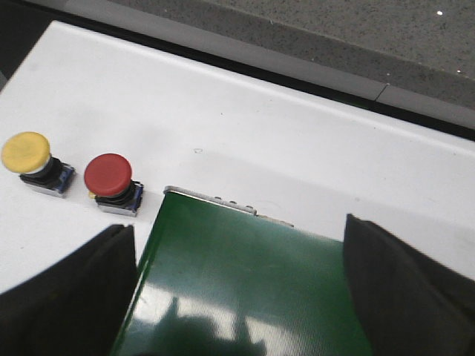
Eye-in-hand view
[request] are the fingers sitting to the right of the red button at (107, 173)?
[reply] yep
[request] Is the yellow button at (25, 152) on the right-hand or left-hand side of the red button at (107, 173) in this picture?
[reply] left
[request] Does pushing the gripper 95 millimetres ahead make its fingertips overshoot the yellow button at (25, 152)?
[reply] nope
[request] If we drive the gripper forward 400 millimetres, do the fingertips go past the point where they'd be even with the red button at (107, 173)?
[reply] yep
